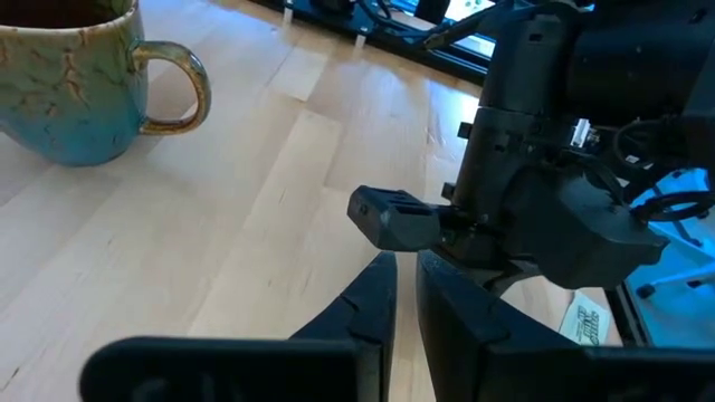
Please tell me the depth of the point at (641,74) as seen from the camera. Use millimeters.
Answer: 144 millimeters.
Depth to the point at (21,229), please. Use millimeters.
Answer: 221 millimeters.
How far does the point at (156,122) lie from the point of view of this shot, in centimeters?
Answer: 26.1 centimeters.
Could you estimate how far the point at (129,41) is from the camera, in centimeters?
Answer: 21.0 centimeters.
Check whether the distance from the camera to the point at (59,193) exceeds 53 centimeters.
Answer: No.
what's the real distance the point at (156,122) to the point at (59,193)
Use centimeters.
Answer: 7.9 centimeters.
